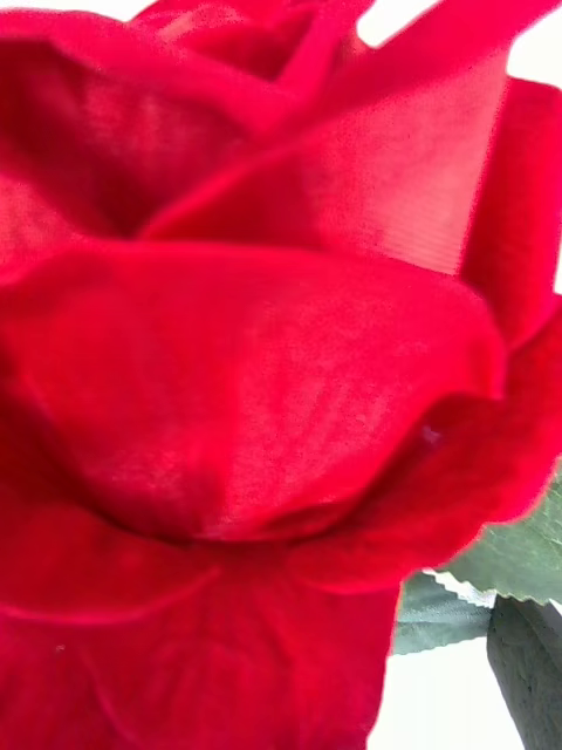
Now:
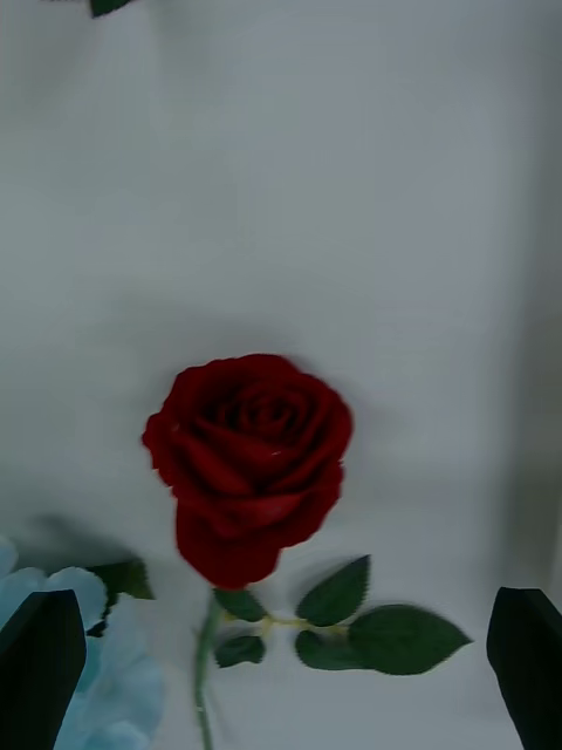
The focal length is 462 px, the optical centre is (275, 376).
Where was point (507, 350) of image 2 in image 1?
out of view
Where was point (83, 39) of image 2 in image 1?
out of view
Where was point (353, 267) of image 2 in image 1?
out of view
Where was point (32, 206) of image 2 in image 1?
out of view
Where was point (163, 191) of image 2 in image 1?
out of view
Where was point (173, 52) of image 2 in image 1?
out of view
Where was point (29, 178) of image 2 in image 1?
out of view
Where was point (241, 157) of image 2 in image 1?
out of view
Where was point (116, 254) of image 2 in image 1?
out of view
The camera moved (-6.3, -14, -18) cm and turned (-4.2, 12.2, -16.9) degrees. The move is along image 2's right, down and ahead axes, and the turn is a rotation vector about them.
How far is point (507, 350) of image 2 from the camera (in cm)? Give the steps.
In image 1: out of view, so can't triangulate
Depth by eye ≈ 20.3 cm
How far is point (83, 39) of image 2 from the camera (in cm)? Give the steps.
In image 1: out of view, so can't triangulate
Depth by eye ≈ 16.7 cm
